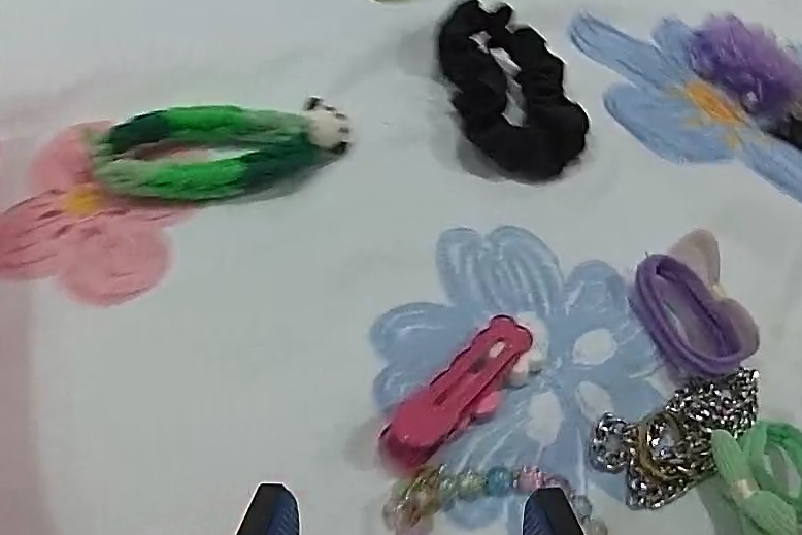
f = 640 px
Comparing the pink snap clip with the black scrunchie, which is smaller in real life?
A) the pink snap clip
B) the black scrunchie
A) the pink snap clip
Relative to the black scrunchie at pixel (x=505, y=92), how far left/right, up/down and forward/back is the pink snap clip at pixel (x=456, y=391), using the camera's directions?
A) left: 2.4 cm, then down: 11.0 cm, then back: 5.0 cm
B) right: 2.4 cm, then down: 11.0 cm, then back: 5.0 cm
C) right: 2.4 cm, then up: 11.0 cm, then back: 5.0 cm
D) left: 2.4 cm, then up: 11.0 cm, then back: 5.0 cm
A) left: 2.4 cm, then down: 11.0 cm, then back: 5.0 cm
